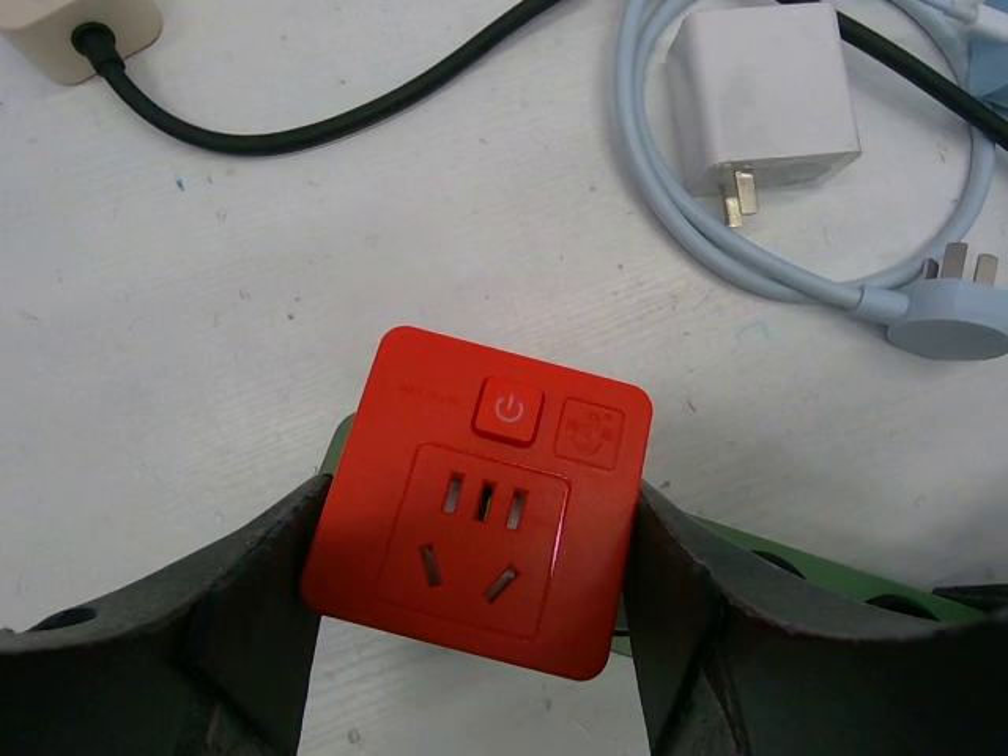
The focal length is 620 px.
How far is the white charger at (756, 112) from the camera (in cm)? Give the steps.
Physical size: about 5.8 cm
Edge pixels: (675, 126), (850, 96)
Size in pixels = sqrt((850 - 675)^2 + (126 - 96)^2) = 178 px
Depth = focal length * physical size / size in pixels = 620 * 5.8 / 178 = 20.2 cm
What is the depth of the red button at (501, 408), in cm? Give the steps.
Physical size: about 1.2 cm
Edge pixels: (480, 403), (538, 418)
Size in pixels = sqrt((538 - 480)^2 + (418 - 403)^2) = 60 px
Depth = focal length * physical size / size in pixels = 620 * 1.2 / 60 = 12.4 cm
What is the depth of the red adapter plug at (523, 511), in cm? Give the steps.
Physical size: about 5.8 cm
Edge pixels: (340, 463), (629, 539)
Size in pixels = sqrt((629 - 340)^2 + (539 - 463)^2) = 299 px
Depth = focal length * physical size / size in pixels = 620 * 5.8 / 299 = 12.0 cm
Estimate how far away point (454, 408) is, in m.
0.12
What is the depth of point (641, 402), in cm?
12.7
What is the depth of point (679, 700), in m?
0.09
